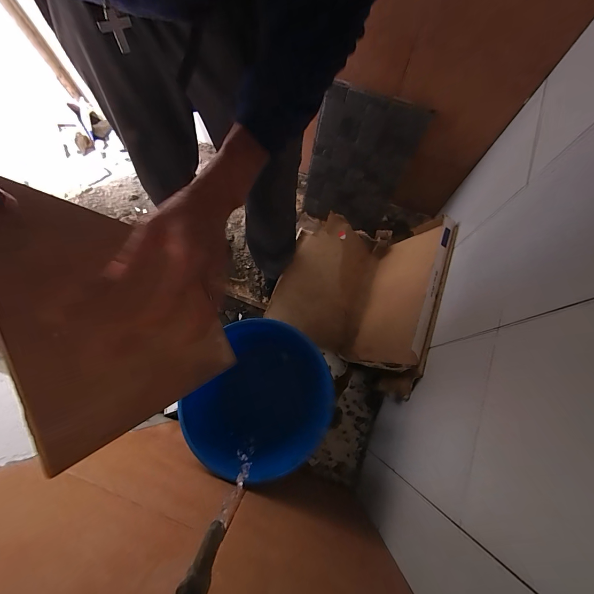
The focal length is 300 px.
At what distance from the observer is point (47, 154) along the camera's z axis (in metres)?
1.341

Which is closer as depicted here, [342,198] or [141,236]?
[141,236]

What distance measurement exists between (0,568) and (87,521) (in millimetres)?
108

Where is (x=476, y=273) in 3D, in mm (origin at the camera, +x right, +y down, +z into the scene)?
(476, -63, 790)

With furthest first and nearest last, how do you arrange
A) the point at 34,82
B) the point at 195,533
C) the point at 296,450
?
the point at 34,82, the point at 296,450, the point at 195,533

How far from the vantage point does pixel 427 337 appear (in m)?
0.751

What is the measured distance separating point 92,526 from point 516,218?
35.00 inches

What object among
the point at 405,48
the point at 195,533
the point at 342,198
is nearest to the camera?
the point at 195,533

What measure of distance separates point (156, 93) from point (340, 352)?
30.56 inches

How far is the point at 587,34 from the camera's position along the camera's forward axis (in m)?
0.569

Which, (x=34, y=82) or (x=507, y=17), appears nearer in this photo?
(x=507, y=17)

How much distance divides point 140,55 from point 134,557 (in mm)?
652

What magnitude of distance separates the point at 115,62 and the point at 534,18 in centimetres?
78.8

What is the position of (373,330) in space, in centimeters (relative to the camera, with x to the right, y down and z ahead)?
(23.7, 10.4, 92.4)

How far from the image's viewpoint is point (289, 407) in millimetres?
654

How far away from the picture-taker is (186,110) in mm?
566

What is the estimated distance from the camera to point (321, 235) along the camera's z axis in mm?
1026

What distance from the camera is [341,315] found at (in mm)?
988

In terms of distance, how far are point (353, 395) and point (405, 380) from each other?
264mm

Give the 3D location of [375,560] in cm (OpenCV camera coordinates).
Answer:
(13.6, 45.8, 51.7)

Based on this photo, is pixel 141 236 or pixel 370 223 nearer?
pixel 141 236

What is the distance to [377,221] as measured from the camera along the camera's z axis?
106.7cm

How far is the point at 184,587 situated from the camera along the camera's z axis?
236mm
